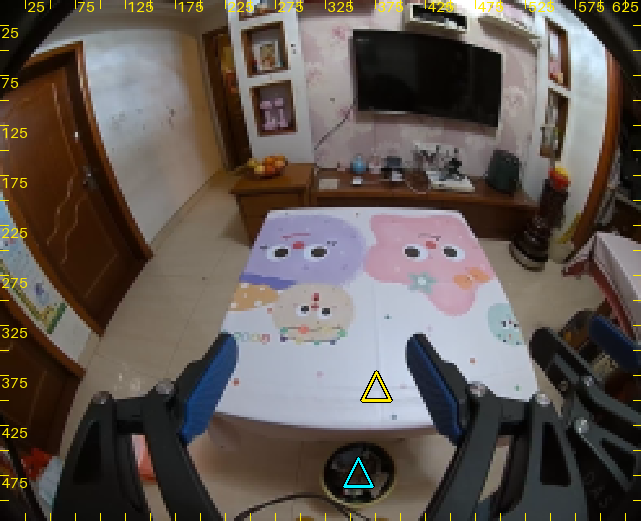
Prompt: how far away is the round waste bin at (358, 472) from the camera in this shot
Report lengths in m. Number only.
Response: 0.59

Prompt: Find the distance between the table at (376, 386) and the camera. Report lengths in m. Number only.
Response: 0.37

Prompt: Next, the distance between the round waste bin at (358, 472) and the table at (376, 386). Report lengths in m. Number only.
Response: 0.52

